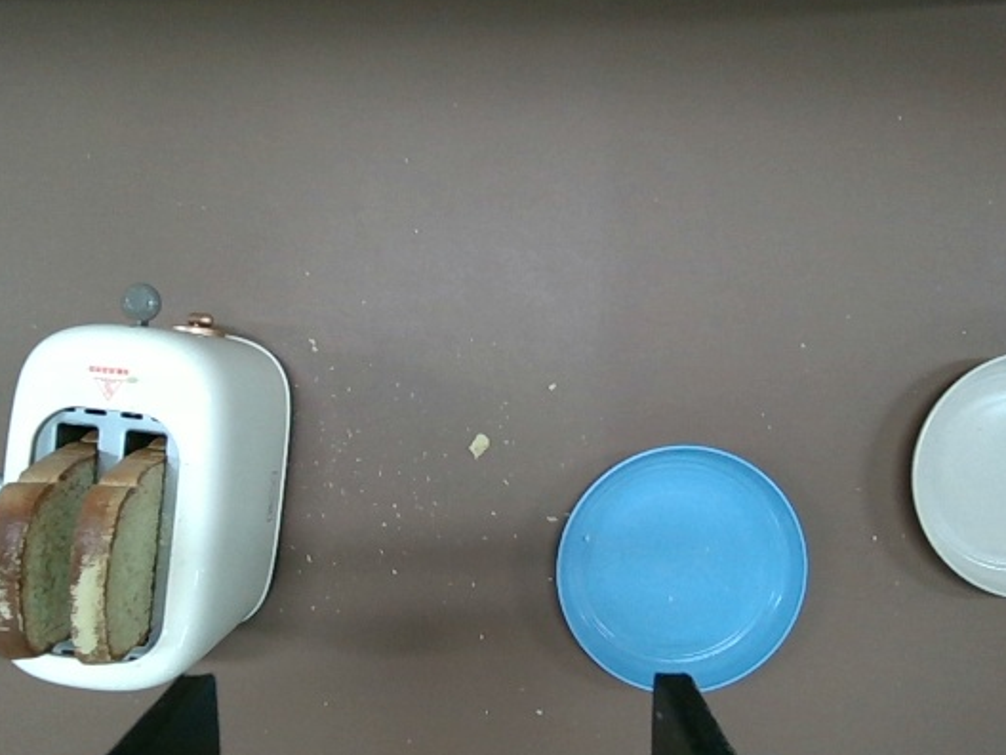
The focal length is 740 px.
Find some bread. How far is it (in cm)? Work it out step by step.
Position in the image: (27, 544)
Edges: (15, 657), (48, 454)
Size in the image = √((48 − 15)² + (657 − 454)²) = 206 px
Physical size ≈ 10.9 cm
Distance = focal length × physical size / size in the image = 740 × 10.9 / 206 = 39.2 cm
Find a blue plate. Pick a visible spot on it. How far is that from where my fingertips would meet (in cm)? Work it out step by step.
Where the fingertips would meet: pixel (438, 689), depth ≈ 16.4 cm
Blue plate: pixel (683, 559), depth ≈ 59.9 cm
Forward = object depth − fingertip depth = 59.9 − 16.4 = 43.5 cm
Right of the fingertips ≈ 17.1 cm
Down from the fingertips ≈ 5.9 cm
Total distance = √(forward² + right² + down²) = √(43.5² + 17.1² + 5.9²) = 47.1 cm
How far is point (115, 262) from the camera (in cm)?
59.4
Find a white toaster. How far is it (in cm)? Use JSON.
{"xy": [201, 387], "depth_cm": 44.0}
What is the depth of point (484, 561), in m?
0.604
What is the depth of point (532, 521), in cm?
60.3
